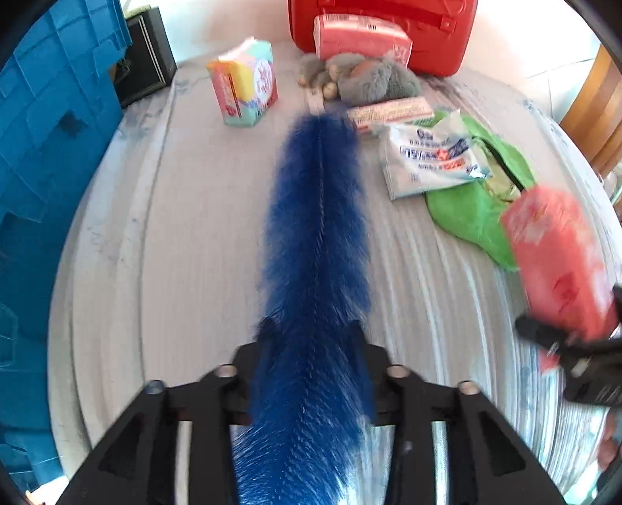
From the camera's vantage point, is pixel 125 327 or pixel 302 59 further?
pixel 302 59

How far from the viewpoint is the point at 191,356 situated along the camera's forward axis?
0.138 m

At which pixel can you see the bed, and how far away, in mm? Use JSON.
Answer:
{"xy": [183, 241], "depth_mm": 173}

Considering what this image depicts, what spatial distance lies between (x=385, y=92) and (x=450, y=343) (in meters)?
0.239

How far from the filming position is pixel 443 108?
0.853ft

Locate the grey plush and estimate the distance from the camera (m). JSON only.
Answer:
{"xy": [373, 76], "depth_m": 0.196}

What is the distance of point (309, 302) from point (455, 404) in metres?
0.079

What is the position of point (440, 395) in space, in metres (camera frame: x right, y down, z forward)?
(0.045, 0.049, 0.065)

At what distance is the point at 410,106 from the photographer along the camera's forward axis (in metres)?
0.201

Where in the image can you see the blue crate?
(45, 162)

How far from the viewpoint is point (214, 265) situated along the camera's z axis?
165mm

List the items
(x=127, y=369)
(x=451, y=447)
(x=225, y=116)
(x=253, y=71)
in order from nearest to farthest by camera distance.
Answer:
(x=451, y=447), (x=127, y=369), (x=253, y=71), (x=225, y=116)

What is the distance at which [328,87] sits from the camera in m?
0.235

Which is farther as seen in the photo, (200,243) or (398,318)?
(200,243)

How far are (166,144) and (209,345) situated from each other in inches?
8.96

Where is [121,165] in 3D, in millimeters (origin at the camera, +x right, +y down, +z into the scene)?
(-225, -107, 213)

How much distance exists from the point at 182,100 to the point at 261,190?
0.789 feet

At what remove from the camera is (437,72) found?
280 mm

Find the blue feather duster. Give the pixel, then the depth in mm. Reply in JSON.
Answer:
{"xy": [316, 249], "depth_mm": 128}

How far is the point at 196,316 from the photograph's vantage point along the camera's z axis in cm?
14.9

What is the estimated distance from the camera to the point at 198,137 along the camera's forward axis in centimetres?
22.6
